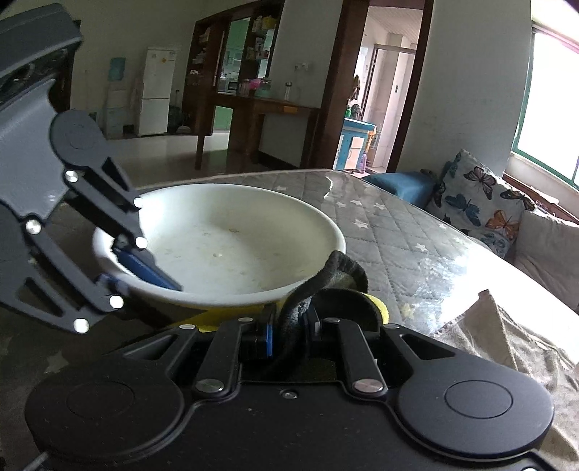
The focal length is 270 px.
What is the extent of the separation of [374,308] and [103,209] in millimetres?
158

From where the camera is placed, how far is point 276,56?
238.2 cm

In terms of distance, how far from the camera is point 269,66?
8.139 feet

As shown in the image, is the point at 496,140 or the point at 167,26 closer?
the point at 496,140

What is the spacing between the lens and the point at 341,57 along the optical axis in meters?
1.919

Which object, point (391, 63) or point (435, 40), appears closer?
point (435, 40)

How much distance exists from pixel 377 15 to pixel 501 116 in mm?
2603

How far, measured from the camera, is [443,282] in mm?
300

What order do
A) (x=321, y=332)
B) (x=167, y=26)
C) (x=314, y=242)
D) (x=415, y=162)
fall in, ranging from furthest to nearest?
1. (x=167, y=26)
2. (x=415, y=162)
3. (x=314, y=242)
4. (x=321, y=332)

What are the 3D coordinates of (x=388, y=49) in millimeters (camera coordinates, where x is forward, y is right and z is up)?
(3022, 1423, 2784)

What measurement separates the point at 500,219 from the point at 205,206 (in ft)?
5.184

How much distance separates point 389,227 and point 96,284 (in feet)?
1.302

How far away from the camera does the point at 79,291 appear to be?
4.02 inches

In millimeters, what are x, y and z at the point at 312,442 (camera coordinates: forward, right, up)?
(40, 4, -38)

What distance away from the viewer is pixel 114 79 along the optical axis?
9.820ft

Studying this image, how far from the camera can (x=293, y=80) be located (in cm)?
231.4

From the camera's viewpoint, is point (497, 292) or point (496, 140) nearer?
point (497, 292)

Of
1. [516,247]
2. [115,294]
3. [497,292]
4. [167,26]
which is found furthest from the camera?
[167,26]

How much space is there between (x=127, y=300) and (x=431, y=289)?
29.9cm

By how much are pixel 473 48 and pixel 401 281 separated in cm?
195.7

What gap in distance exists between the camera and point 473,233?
4.230 feet

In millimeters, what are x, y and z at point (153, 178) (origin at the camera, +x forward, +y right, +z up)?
(2144, -1212, 555)

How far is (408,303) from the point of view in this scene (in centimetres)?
25.3
